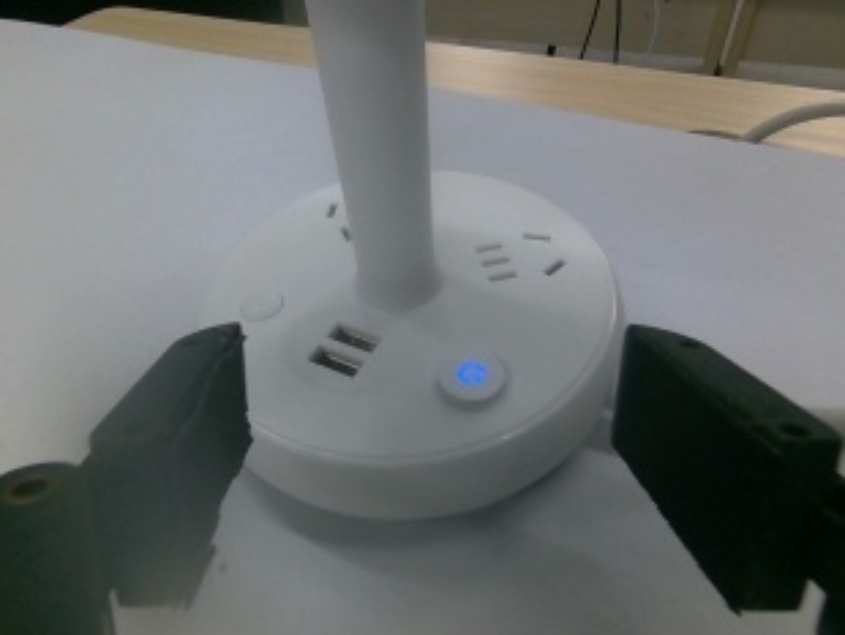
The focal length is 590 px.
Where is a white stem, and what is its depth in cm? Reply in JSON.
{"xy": [369, 31], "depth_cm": 10.6}
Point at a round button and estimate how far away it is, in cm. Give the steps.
Position in the image: (472, 372)
Endpoints: (440, 377), (505, 377)
Apparent span = 505 - 440 = 65 px
Physical span ≈ 1.5 cm
Depth = focal length · physical span / apparent span = 590 · 1.5 / 65 = 13.6 cm
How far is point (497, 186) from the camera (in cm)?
18.8
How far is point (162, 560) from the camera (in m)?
0.074
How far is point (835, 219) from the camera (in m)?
0.202
